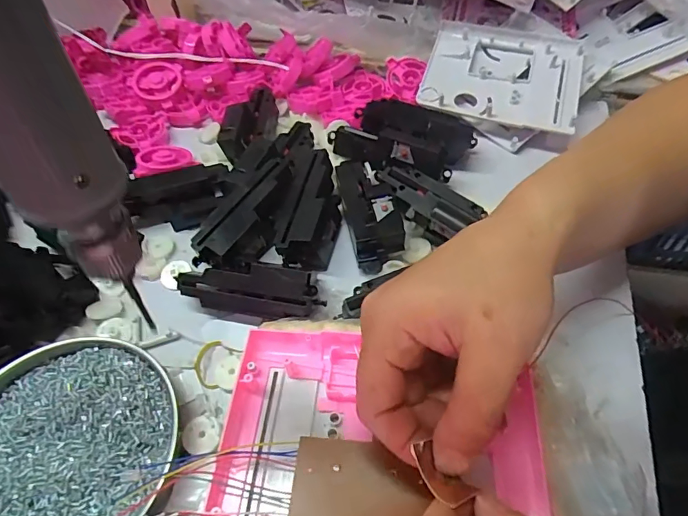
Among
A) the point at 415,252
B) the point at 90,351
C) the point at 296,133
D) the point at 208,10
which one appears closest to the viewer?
the point at 90,351

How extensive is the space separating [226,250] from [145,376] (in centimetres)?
9.8

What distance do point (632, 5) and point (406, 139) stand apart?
356 mm

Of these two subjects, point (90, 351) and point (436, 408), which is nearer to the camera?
point (436, 408)

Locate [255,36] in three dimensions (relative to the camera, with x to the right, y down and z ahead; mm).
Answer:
(-99, -249, 534)

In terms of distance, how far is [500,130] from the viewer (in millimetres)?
438

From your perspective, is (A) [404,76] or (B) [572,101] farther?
(A) [404,76]

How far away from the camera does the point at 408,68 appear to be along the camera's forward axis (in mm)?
482

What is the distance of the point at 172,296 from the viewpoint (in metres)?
0.351

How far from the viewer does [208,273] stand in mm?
327

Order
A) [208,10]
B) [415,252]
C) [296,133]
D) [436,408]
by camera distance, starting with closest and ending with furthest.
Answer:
[436,408] < [415,252] < [296,133] < [208,10]

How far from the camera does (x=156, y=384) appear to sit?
0.295m

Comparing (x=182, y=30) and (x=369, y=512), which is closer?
(x=369, y=512)

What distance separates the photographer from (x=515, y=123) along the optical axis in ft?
1.387

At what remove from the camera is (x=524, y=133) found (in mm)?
425

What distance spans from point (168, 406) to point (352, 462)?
122 mm

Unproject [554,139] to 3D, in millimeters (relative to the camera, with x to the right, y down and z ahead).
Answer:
(190, -108, 429)

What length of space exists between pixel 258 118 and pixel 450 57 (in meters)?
0.199

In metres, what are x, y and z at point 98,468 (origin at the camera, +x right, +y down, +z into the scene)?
(-0.142, 0.121, 0.274)

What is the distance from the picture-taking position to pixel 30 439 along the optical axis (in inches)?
11.13

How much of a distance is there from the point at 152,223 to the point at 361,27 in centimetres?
27.7

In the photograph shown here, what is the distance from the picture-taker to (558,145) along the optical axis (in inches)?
16.93

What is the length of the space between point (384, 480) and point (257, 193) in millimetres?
218
